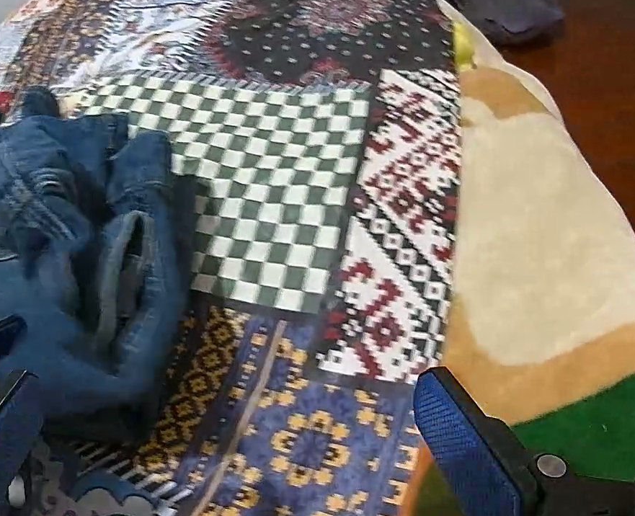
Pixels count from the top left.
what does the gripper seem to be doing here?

it seems to be handling or folding a piece of clothing on a patterned cloth.

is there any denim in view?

yes, there is

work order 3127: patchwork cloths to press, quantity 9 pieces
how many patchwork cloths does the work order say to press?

9 pieces

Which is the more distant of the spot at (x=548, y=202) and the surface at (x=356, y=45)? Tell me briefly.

The surface at (x=356, y=45), it's more distant.

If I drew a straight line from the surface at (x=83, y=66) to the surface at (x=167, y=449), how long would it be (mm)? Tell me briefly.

They're about 428 millimeters apart.

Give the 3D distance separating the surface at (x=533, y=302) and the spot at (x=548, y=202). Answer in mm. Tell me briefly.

I'd say 71 millimeters.

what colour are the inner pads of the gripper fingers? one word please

blue

